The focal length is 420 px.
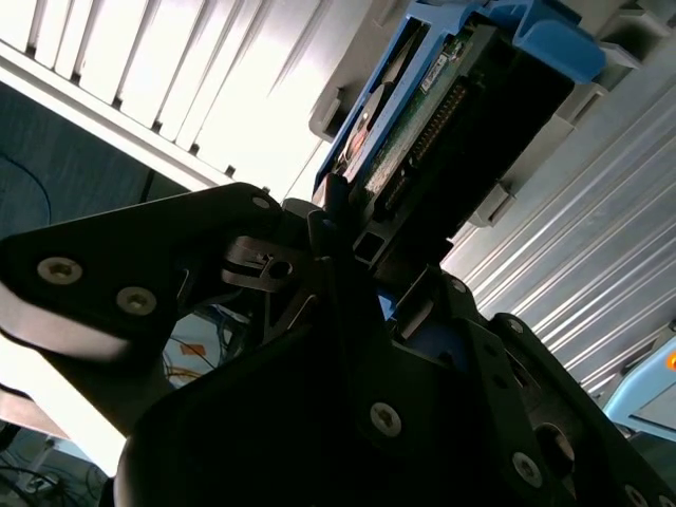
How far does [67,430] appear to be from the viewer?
7.4 centimetres

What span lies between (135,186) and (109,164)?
97 mm

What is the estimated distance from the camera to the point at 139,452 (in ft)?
0.18

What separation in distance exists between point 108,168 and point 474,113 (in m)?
1.40

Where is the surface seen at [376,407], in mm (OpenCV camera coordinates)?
(7, 26, 70)

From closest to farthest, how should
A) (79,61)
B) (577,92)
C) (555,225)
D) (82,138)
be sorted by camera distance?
(577,92), (79,61), (555,225), (82,138)

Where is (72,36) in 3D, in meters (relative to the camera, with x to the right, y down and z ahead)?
(-0.231, -0.187, 0.360)

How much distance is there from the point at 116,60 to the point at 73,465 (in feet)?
7.80

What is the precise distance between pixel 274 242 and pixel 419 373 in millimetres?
53

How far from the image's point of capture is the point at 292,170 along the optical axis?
1.362 feet

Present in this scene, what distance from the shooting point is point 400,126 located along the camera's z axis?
148 millimetres

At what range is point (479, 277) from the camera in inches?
18.48

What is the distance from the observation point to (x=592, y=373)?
537 mm

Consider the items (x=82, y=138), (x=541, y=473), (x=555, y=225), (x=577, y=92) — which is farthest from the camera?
(x=82, y=138)

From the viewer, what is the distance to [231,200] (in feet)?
0.36

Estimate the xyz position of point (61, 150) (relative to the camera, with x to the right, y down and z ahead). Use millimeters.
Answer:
(-838, -306, 1259)

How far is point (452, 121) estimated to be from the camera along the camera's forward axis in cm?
11.7

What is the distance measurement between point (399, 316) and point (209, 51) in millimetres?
328

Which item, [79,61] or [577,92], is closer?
[577,92]

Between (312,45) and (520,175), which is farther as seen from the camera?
(520,175)

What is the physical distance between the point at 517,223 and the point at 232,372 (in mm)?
418

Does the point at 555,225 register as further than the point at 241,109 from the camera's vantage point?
Yes

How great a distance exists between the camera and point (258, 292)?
12.1 cm
